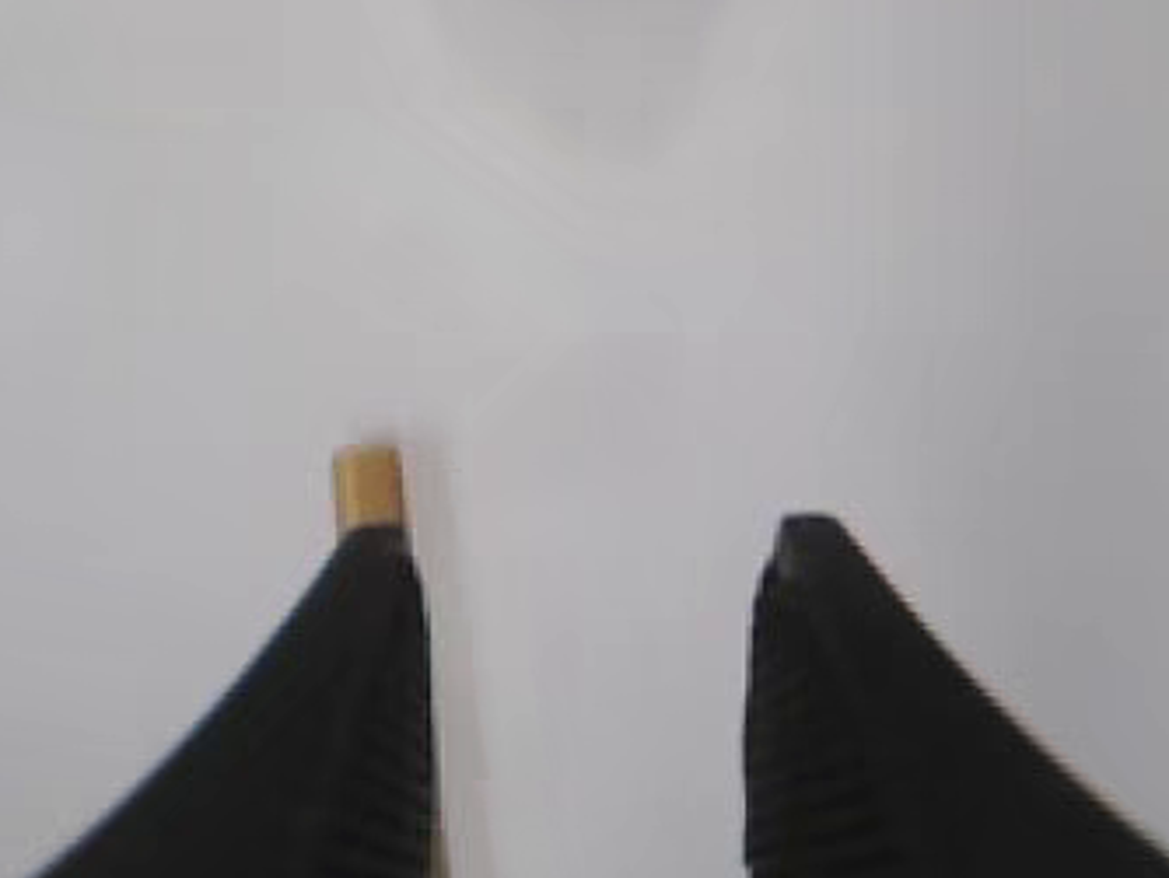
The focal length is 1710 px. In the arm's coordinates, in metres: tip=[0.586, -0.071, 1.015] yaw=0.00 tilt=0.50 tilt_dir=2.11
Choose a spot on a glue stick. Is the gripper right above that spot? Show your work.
Glue stick: at (372, 487)
Where the gripper would land: (869, 338)
Offset right in the image: about -0.101 m
Offset up in the image: about -0.031 m
Image right, in the arm's axes = (cos(yaw), sin(yaw)) = (cos(0.00), sin(0.00)) = (1.000, 0.000)
Image up, in the arm's axes = (-sin(yaw), cos(yaw)) = (0.000, 1.000)
Move = offset right * image right + offset up * image up = -0.101 * (1.000, 0.000) + (-0.031) * (0.000, 1.000) = (-0.101, -0.031) m
Target = tip + move = (0.586, -0.071) + (-0.101, -0.031) = (0.485, -0.102) m
Length of the move = sqrt((-0.101)^2 + (-0.031)^2) = 0.106 m
Lined up (within 0.02 m)? 0.106 >= 0.02, so no
